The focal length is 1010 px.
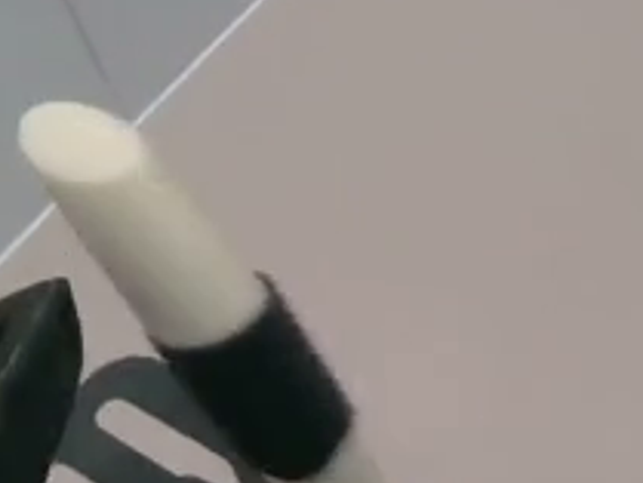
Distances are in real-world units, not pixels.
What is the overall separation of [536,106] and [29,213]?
12.21 inches

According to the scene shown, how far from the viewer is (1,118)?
0.593 meters

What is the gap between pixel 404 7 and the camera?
71.2 centimetres

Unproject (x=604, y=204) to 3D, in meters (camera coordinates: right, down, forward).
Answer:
(0.151, -0.019, 0.536)

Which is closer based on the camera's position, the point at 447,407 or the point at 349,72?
the point at 447,407

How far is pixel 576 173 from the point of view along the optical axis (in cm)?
55.9

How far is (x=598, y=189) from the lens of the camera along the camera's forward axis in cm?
54.7

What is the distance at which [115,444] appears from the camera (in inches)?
8.21

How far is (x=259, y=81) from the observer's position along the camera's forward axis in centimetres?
69.1

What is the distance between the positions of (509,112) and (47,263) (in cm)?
28.5

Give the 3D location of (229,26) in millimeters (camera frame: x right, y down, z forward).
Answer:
(-61, -146, 720)

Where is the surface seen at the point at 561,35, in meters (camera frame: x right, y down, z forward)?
(0.153, -0.130, 0.652)

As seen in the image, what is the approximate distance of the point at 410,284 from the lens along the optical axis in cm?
53.1

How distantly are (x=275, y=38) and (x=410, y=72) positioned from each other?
0.114 m

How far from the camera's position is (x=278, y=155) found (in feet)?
2.075

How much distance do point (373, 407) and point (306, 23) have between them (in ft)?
1.113

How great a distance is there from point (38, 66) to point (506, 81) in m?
0.277

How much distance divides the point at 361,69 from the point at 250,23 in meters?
0.099

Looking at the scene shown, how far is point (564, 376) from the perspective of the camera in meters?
0.463
